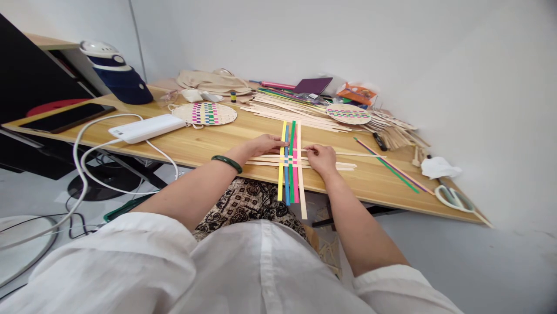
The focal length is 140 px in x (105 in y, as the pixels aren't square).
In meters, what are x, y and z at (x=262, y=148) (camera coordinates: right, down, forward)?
(-0.033, -0.030, 0.328)

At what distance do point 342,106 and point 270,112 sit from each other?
33.7cm

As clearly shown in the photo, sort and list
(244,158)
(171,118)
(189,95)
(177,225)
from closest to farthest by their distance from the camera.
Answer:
(177,225)
(244,158)
(171,118)
(189,95)

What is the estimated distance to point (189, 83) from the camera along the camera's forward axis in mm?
620

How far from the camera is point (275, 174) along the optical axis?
1.115ft

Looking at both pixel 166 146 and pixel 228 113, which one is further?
pixel 228 113

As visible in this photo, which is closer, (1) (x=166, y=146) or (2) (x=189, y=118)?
(1) (x=166, y=146)

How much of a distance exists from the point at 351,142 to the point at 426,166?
0.235 meters

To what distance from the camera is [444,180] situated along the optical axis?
1.425 ft

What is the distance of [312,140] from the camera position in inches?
19.23

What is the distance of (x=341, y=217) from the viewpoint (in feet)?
0.879

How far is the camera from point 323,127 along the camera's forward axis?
0.550 meters

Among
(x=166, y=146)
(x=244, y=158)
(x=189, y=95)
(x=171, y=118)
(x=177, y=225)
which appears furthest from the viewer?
(x=189, y=95)

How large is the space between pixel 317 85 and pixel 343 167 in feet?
1.872

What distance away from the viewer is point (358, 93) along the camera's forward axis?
63.2 cm

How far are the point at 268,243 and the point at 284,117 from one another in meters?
0.514

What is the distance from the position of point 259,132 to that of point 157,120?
277 millimetres

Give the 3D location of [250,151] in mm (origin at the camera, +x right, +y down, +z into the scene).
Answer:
(-59, -17, 305)

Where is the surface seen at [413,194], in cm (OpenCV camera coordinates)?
(36.9, 13.2, 37.1)

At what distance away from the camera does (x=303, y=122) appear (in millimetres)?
541

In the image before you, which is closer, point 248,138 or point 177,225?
point 177,225

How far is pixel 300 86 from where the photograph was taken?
2.372 ft

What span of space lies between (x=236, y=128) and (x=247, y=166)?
196mm
